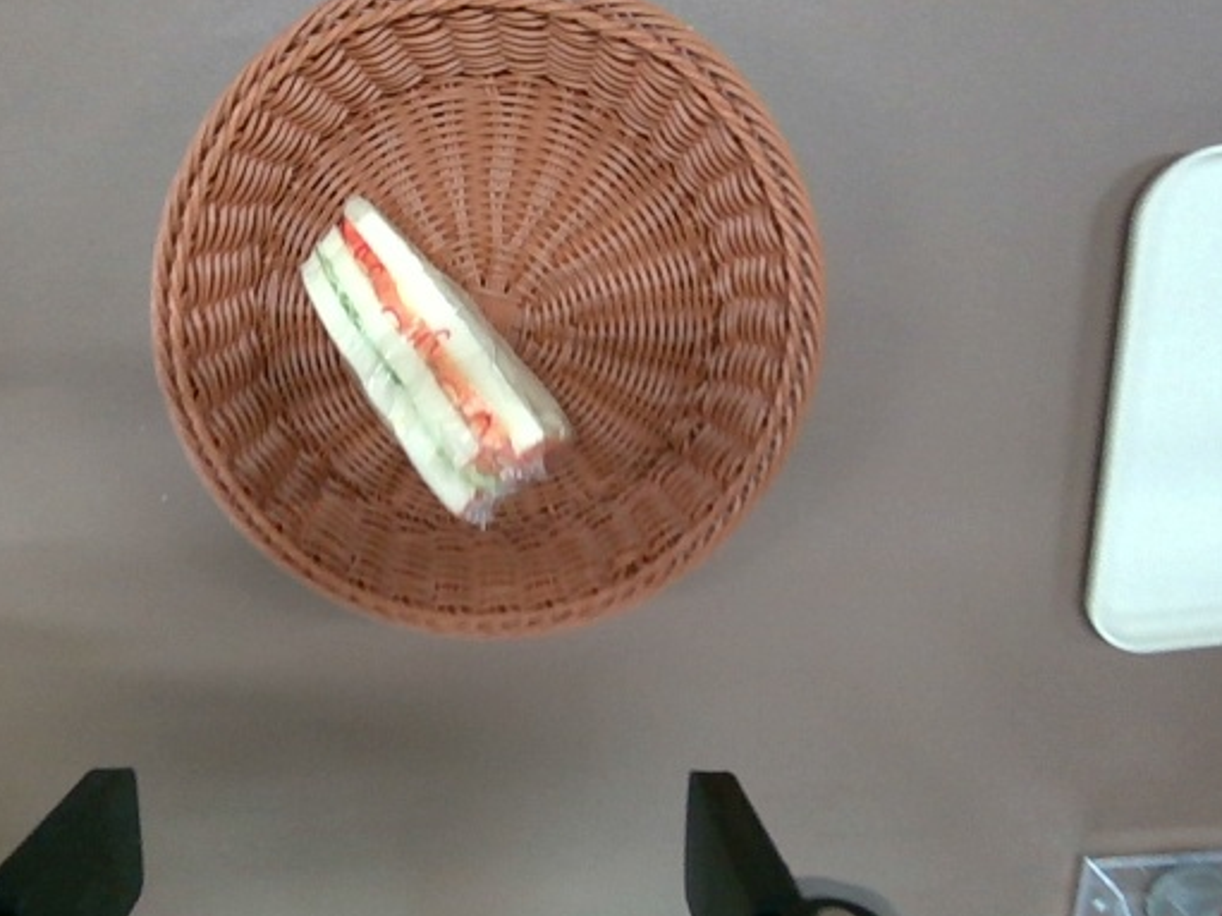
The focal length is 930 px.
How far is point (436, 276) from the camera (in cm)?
38.5
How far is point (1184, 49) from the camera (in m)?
0.42
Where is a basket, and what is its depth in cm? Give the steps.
Location: (555, 137)
Opposite edges: (154, 298), (821, 298)
Span in the image = 821 - 154 = 667 px
True span: about 28.8 cm
Depth = focal length * true span / span in the image = 930 * 28.8 / 667 = 40.2 cm
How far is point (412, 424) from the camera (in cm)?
36.3
